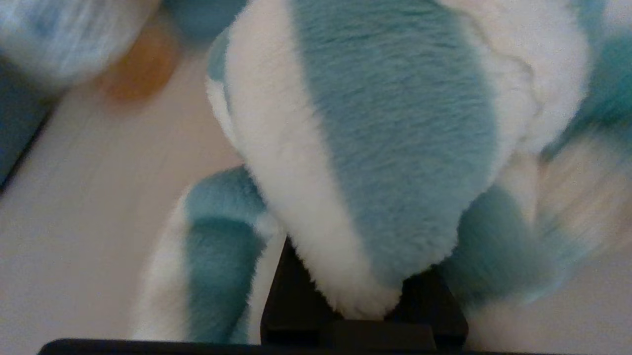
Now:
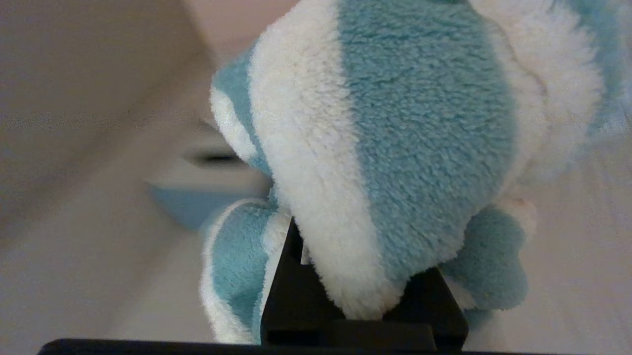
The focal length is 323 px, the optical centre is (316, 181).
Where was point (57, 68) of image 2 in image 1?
out of view
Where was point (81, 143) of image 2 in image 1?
out of view
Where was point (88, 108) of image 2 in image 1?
out of view
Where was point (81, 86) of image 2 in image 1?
out of view
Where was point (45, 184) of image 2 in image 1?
out of view
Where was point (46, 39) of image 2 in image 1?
out of view
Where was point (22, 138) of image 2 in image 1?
out of view
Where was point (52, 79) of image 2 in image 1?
out of view
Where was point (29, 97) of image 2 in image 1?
out of view
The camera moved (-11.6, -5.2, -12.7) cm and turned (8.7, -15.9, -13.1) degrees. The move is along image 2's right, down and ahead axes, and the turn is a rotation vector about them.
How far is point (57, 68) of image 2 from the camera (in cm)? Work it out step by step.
Match in image 1: out of view, so can't triangulate
Depth ~ 31.7 cm
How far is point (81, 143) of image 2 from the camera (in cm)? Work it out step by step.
Match in image 1: out of view, so can't triangulate
Depth ~ 33.9 cm
